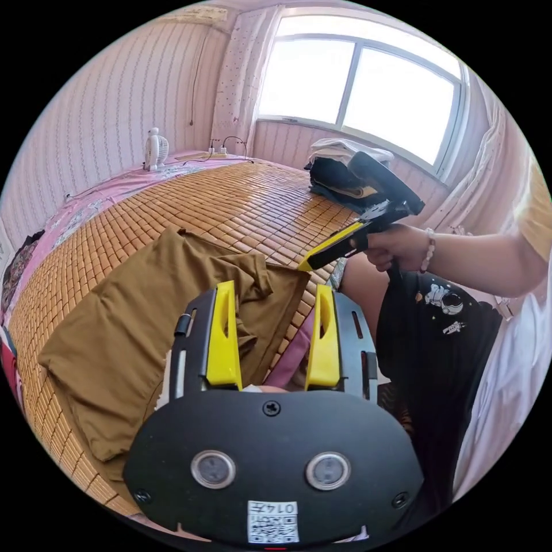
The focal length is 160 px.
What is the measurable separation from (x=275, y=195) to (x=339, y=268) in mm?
451

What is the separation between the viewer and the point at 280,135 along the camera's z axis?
1481 mm

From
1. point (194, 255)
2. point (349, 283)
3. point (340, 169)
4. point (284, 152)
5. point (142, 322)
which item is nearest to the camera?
point (142, 322)

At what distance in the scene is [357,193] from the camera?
1.993ft

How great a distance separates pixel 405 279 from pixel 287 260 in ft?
0.903

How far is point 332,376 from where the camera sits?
61 mm

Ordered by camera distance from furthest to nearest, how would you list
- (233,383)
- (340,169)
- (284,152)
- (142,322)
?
1. (284,152)
2. (340,169)
3. (142,322)
4. (233,383)

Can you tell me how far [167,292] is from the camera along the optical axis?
276 millimetres

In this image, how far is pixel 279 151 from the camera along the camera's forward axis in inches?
64.07

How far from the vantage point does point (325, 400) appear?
4.7 cm

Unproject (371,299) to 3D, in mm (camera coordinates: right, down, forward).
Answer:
(216, 41, 333)

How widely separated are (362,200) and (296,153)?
57.95 inches

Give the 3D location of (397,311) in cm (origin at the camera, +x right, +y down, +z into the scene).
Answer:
(23.5, 5.8, 26.4)

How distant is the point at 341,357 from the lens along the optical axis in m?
0.069

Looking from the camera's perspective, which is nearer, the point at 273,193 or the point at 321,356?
the point at 321,356

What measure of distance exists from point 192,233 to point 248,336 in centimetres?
31.4

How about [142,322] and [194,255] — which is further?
[194,255]

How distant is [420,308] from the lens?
228mm

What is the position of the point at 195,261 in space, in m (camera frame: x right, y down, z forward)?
(-0.177, -0.044, 0.324)

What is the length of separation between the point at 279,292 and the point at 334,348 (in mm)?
248

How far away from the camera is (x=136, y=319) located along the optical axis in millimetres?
228

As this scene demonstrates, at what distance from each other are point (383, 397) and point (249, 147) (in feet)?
8.207

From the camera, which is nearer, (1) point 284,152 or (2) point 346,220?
(2) point 346,220
